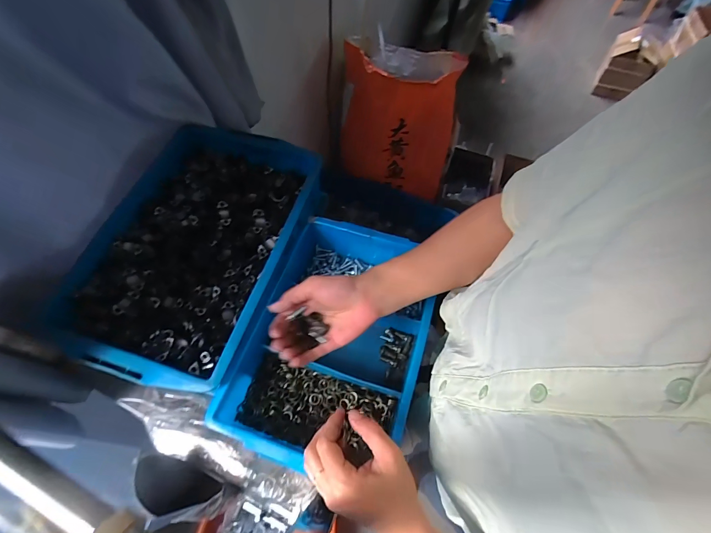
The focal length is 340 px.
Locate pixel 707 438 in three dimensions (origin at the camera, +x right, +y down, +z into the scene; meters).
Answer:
(0.151, 0.074, 0.144)

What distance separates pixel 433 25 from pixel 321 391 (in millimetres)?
2725

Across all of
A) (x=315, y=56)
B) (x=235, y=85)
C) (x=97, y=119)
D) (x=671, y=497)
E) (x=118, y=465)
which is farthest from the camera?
(x=315, y=56)

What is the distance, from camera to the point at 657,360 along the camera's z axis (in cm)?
16.8

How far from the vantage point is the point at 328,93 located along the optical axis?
119.3 cm

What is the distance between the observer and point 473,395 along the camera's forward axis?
301mm

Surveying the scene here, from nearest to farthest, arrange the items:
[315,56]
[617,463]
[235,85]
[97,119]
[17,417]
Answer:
1. [617,463]
2. [17,417]
3. [97,119]
4. [235,85]
5. [315,56]

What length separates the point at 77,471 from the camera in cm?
37.0

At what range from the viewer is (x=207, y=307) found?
52.6cm

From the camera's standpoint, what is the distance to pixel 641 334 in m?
0.18

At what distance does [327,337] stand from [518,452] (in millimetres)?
229

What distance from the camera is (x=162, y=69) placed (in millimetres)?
522

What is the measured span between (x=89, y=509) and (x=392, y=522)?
0.23 metres

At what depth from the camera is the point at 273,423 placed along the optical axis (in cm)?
46.2

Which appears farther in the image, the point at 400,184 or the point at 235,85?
the point at 400,184

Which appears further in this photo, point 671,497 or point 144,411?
point 144,411

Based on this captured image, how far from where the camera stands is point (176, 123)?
1.978ft

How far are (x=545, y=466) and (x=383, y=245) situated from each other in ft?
1.27

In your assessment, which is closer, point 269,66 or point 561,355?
point 561,355

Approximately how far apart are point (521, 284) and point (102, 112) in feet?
2.11

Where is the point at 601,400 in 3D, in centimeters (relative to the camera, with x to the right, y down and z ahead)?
(13.6, 7.4, 18.5)

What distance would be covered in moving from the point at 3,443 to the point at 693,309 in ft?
1.22

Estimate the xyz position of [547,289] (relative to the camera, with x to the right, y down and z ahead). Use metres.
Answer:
(0.131, 0.016, 0.231)
